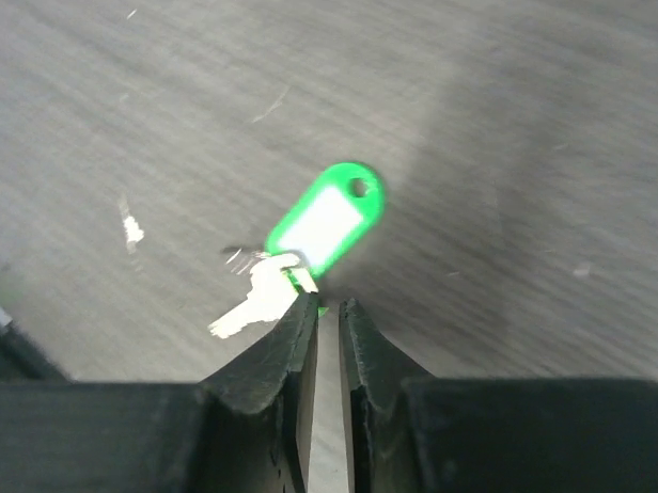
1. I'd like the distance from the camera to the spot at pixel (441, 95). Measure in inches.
About 4.8 inches.
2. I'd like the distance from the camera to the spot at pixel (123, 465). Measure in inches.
About 1.2 inches.
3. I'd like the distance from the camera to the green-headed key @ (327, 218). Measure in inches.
About 5.6 inches.
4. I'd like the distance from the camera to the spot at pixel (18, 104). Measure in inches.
About 8.4 inches.
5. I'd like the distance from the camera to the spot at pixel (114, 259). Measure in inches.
About 7.9 inches.
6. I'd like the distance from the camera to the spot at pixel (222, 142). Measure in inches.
About 6.3 inches.
